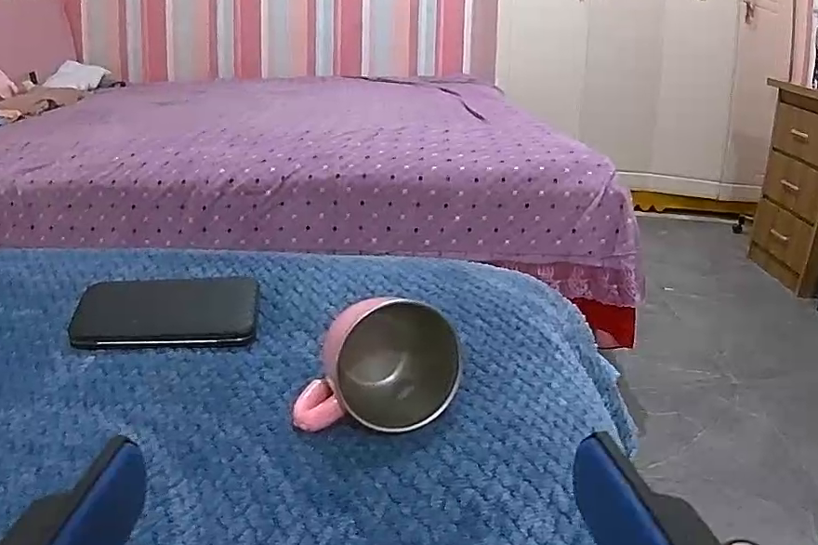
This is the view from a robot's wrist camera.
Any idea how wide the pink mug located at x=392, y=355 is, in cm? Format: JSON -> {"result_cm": 8.4}
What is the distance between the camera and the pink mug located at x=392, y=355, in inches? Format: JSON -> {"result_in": 14.0}
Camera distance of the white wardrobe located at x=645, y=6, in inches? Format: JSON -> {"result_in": 81.0}
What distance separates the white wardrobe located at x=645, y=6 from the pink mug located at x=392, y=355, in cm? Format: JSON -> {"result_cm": 242.7}
